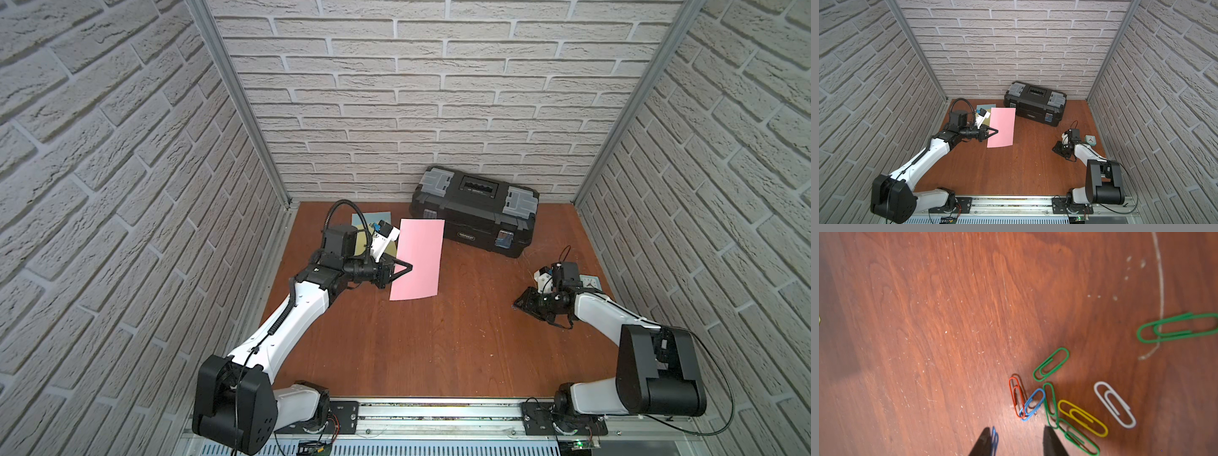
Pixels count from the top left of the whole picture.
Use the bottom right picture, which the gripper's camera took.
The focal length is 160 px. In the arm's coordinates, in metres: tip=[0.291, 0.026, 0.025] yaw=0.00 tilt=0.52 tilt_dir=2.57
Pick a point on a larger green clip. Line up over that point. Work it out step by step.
Larger green clip: at (1181, 327)
Where the gripper would land: (1031, 419)
Offset right in the picture ≈ 0.068 m
Offset up in the picture ≈ 0.062 m
Picture right, in the arm's axes = (cos(yaw), sin(yaw)) = (cos(0.00), sin(0.00)) = (1.000, 0.000)
Picture up, in the arm's axes = (-sin(yaw), cos(yaw)) = (0.000, 1.000)
Move = offset right × picture right + offset up × picture up = 0.068 × (1.000, 0.000) + 0.062 × (0.000, 1.000) = (0.068, 0.062) m
Target = tip + move = (0.291, 0.026) + (0.068, 0.062) = (0.359, 0.088) m
Length of the move = √(0.068² + 0.062²) = 0.092 m
Lined up already (within 0.02 m)? 0.092 ≥ 0.02, so no
